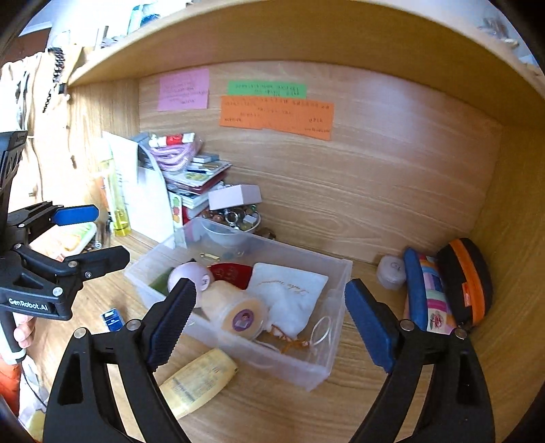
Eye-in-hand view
- Depth comparison between the spot at pixel (312, 197) and the spot at pixel (339, 400): which is farther?
- the spot at pixel (312, 197)
- distance from camera to the spot at pixel (152, 197), in metres?
- 0.341 meters
- If I'm looking through this camera, how far away is the spot at pixel (165, 270), in metres?
- 0.286 meters
- distance camera the spot at pixel (127, 279)
Give it in metres.
- 0.293 meters
- Estimate how far from the lens the spot at pixel (257, 110) is. Give it in metres.
- 0.328 meters
- Judge whether the spot at pixel (128, 184) lies more than 0.82 meters away from the camera. Answer yes or no.
- no
